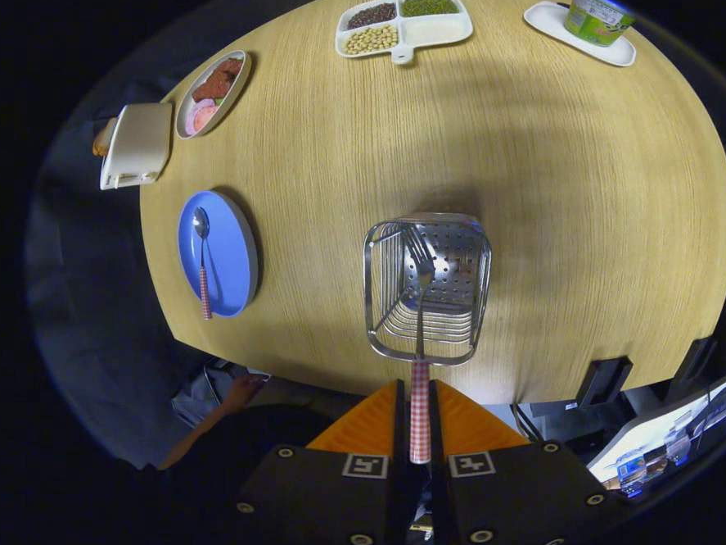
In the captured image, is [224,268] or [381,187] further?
[224,268]

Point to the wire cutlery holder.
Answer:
(456, 330)

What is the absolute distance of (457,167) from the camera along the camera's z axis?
21.6 centimetres

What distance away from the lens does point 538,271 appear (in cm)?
21.1

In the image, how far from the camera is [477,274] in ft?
0.756

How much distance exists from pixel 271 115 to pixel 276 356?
412 millimetres

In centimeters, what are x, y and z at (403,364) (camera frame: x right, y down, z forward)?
(4.6, 12.9, 30.9)

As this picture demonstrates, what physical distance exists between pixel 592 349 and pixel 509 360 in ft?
0.329

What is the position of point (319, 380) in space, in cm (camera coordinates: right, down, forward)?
(-7.6, 19.5, 39.4)

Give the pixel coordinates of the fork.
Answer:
[421, 297]

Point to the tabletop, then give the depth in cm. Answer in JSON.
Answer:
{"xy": [587, 207], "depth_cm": 17.3}

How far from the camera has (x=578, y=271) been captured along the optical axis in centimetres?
19.2

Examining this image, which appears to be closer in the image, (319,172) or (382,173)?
(382,173)

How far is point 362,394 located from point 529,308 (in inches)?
10.92

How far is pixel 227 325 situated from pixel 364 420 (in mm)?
438

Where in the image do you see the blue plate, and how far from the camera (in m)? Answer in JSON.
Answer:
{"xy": [231, 252], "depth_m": 0.368}

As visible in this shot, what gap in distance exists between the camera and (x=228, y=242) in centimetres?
36.4

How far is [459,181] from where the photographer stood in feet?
0.719

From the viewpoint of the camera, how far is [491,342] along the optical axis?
0.252 meters

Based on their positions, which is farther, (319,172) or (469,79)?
(319,172)

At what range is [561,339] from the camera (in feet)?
0.711
